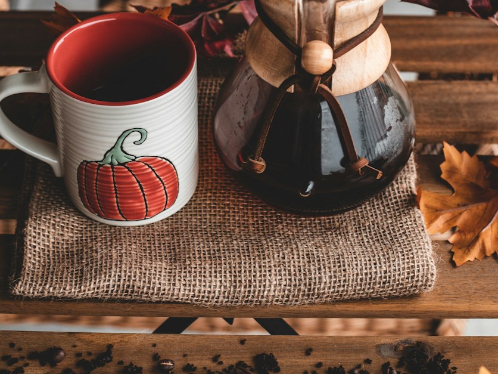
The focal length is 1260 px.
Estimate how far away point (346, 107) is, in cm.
72.6
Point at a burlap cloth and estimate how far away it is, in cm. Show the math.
Location: (221, 243)
Opposite edges: (18, 243), (429, 247)
Size in the image = sqrt((429 - 18)^2 + (247 - 243)^2) = 411 px
Actual size ≈ 24.4 cm
Depth = focal length * actual size / size in the image = 1260 * 24.4 / 411 = 74.8 cm
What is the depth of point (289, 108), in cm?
72.3
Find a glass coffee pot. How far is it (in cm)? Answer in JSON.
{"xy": [318, 19], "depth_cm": 69.0}
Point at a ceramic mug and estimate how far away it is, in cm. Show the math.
Location: (121, 123)
Opposite edges: (94, 19), (140, 223)
Size in the image = sqrt((140 - 94)^2 + (223 - 19)^2) = 209 px
Actual size ≈ 12.4 cm
Depth = focal length * actual size / size in the image = 1260 * 12.4 / 209 = 74.8 cm
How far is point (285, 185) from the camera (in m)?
0.740
